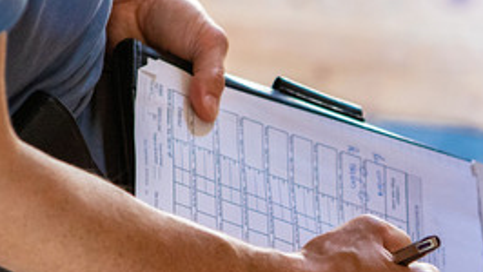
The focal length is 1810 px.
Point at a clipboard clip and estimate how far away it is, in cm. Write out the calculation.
Pixel: (318, 98)
Edge pixels: (273, 82), (365, 116)
Apparent size = √((365 - 273)² + (116 - 82)²) = 98 px
True size ≈ 7.0 cm
Depth = focal length · true size / apparent size = 1810 · 7.0 / 98 = 129.3 cm
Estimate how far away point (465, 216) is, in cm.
125.3
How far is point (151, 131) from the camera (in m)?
1.155
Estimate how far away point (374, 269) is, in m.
1.109
